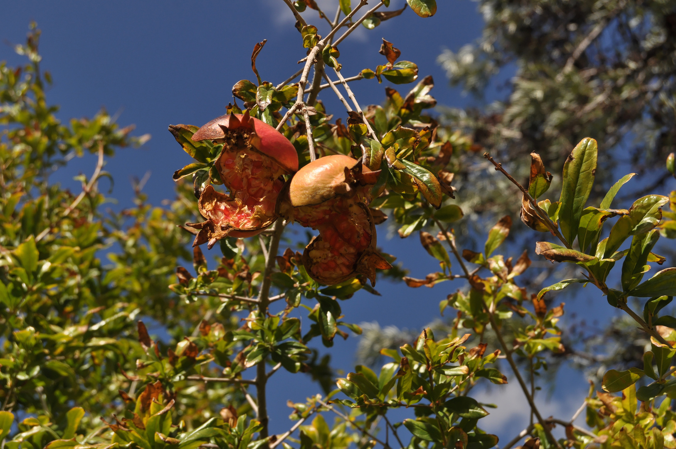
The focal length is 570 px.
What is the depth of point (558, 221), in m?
0.402
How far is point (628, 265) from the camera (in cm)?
38.9
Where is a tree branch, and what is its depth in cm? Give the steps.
Location: (531, 201)
Edge pixels: (487, 153), (572, 248)
Size in the image = √((572 - 487)² + (248 - 153)²) = 127 px
True size ≈ 8.6 cm
Distance from the camera = focal length × true size / size in the image = 570 × 8.6 / 127 = 38.6 cm
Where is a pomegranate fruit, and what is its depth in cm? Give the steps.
Location: (243, 177)
Edge pixels: (210, 247), (257, 119)
Size in the image = √((257 - 210)² + (247 - 119)²) = 136 px
True size ≈ 9.3 cm
Distance from the camera = focal length × true size / size in the image = 570 × 9.3 / 136 = 39.0 cm
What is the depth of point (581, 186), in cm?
38.9
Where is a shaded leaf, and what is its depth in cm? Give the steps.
Location: (577, 186)
Edge pixels: (566, 240), (587, 137)
Size in the image = √((587 - 566)² + (240 - 137)²) = 105 px
True size ≈ 7.2 cm
Distance from the camera = focal length × true size / size in the image = 570 × 7.2 / 105 = 39.1 cm
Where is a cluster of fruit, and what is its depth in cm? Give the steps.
Location: (290, 199)
Edge pixels: (180, 126), (389, 266)
Size in the image = √((389 - 180)² + (266 - 126)²) = 252 px
True size ≈ 16.7 cm
Distance from the camera = focal length × true size / size in the image = 570 × 16.7 / 252 = 37.8 cm
